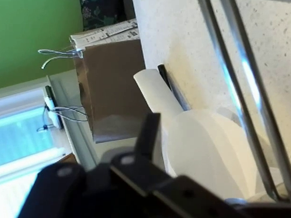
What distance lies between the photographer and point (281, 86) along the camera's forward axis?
0.996 ft

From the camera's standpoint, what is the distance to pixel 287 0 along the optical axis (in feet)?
0.876

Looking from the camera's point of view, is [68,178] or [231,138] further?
[231,138]

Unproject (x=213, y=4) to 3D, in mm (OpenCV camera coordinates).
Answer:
(75, -115, 371)

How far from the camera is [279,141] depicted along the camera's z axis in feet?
0.520

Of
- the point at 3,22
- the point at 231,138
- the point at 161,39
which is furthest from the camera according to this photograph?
the point at 3,22

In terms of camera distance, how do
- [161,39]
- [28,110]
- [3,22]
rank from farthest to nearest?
[3,22], [28,110], [161,39]

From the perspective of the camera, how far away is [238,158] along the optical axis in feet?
1.273

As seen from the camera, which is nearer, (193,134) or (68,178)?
(68,178)

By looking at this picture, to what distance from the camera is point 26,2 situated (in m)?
2.181

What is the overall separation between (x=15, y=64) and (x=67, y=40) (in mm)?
347

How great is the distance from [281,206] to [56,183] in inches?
2.55

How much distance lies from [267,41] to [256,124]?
106 millimetres

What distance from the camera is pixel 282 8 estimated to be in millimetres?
267

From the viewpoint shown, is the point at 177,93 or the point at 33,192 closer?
the point at 33,192

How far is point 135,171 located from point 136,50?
2.354ft

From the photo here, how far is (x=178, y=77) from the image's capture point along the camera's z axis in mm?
540

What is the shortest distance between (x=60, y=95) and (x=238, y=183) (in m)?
1.656

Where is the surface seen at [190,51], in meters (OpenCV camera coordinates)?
(0.062, -0.079, 0.466)

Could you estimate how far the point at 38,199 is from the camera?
100 mm

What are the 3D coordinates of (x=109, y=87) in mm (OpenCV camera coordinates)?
(-82, -52, 819)

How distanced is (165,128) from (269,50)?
24.8cm

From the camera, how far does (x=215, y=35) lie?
0.168 m
